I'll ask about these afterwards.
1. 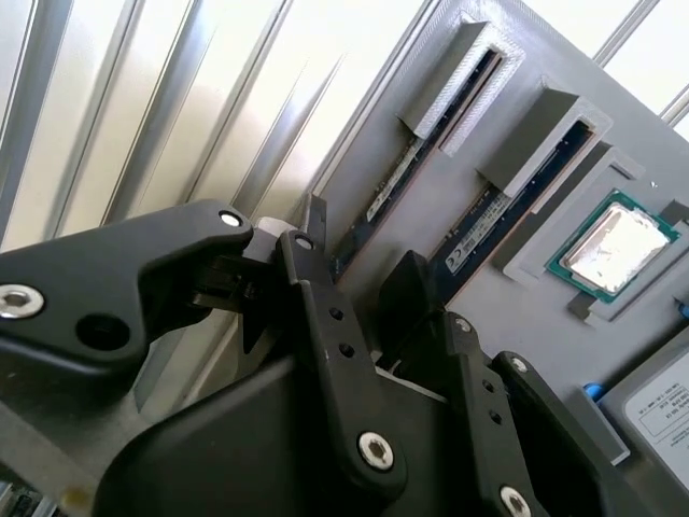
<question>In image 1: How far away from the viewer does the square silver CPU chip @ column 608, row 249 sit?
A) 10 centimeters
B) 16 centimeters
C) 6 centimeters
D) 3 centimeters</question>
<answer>B</answer>
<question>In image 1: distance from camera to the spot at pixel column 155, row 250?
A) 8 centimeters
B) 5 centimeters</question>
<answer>A</answer>
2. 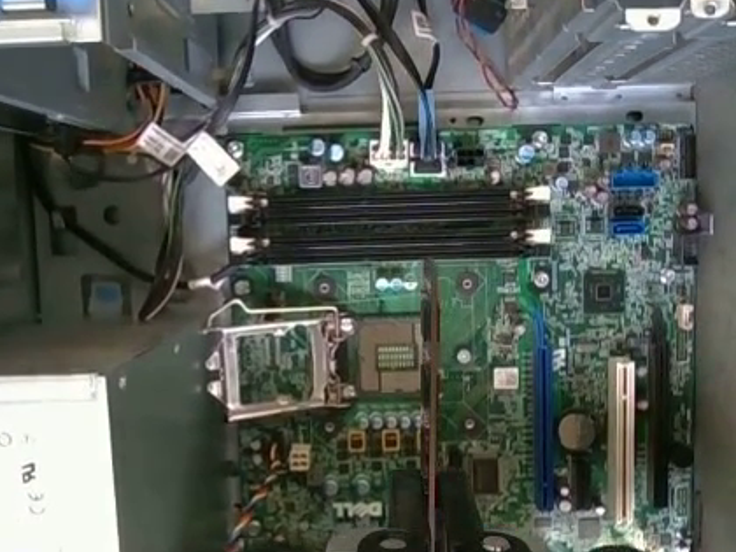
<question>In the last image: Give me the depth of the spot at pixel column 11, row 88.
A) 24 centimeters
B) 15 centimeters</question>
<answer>A</answer>
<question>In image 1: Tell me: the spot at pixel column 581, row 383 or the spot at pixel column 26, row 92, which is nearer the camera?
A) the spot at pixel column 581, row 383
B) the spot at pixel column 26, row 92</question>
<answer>B</answer>
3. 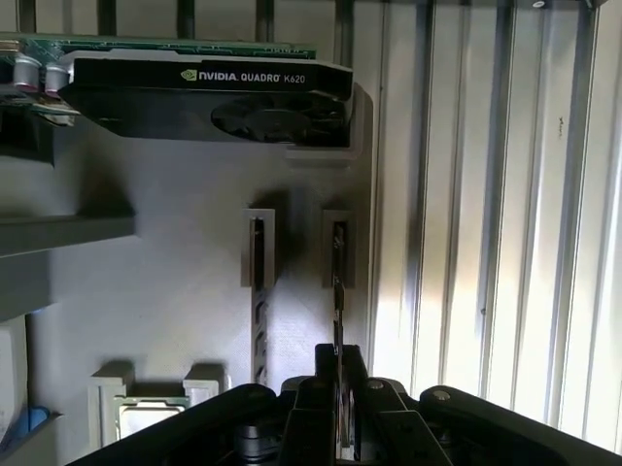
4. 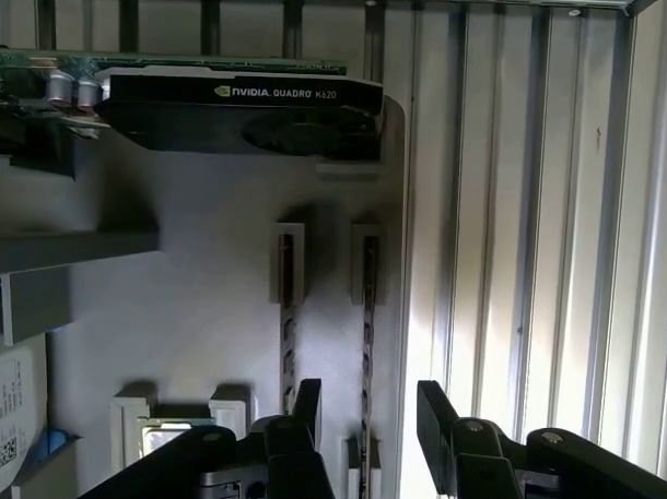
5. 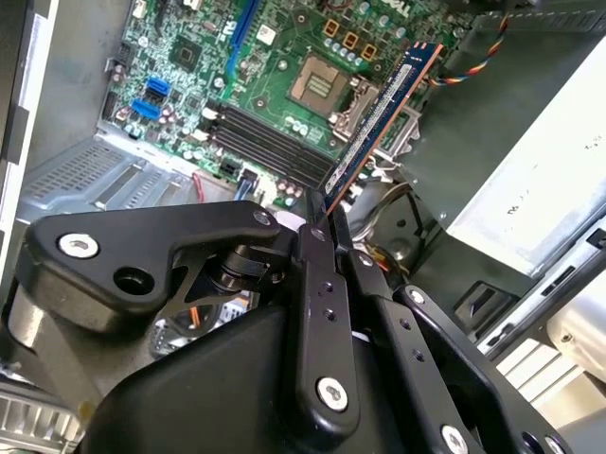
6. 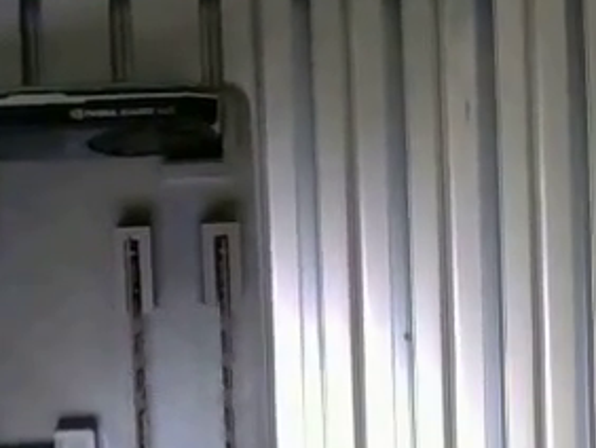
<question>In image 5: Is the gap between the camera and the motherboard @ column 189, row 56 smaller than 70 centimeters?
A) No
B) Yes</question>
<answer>B</answer>
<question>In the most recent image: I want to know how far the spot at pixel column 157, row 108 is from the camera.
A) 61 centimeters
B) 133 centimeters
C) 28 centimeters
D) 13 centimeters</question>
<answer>C</answer>
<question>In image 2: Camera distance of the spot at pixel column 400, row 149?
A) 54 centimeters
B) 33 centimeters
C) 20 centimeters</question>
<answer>B</answer>
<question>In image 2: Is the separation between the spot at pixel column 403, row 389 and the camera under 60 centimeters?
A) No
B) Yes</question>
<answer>B</answer>
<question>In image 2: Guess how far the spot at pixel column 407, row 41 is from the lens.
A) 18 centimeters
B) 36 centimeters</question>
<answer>B</answer>
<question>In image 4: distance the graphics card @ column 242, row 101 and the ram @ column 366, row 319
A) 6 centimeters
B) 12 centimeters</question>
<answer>B</answer>
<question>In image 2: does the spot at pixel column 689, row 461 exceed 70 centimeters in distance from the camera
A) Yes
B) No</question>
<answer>B</answer>
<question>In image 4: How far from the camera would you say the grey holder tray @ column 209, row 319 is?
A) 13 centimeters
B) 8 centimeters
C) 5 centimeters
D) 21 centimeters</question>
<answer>D</answer>
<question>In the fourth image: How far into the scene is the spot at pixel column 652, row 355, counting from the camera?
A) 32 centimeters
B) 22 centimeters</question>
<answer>B</answer>
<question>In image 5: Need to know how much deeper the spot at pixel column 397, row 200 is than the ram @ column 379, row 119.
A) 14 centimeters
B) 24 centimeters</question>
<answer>B</answer>
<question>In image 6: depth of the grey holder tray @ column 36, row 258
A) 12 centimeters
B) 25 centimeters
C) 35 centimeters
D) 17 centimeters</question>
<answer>C</answer>
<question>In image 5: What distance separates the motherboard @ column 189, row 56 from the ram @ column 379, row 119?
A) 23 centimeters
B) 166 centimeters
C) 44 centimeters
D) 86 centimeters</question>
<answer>A</answer>
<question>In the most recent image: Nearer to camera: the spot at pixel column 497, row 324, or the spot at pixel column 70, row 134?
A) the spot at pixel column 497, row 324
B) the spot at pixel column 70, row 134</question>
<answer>B</answer>
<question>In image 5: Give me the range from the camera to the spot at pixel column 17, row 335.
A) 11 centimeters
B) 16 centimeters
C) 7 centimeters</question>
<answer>C</answer>
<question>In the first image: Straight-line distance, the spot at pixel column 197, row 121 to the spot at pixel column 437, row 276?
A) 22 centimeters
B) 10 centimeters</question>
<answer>B</answer>
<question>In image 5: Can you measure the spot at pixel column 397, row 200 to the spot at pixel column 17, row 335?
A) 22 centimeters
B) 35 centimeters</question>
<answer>B</answer>
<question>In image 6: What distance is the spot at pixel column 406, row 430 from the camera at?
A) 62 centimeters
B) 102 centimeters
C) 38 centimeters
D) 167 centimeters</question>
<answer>C</answer>
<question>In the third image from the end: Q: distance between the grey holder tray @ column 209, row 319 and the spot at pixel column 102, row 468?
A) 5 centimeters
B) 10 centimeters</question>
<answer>B</answer>
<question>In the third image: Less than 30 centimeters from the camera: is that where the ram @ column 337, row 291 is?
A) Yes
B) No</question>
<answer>A</answer>
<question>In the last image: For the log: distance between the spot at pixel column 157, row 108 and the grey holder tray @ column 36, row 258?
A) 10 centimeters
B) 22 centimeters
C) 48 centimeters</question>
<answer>A</answer>
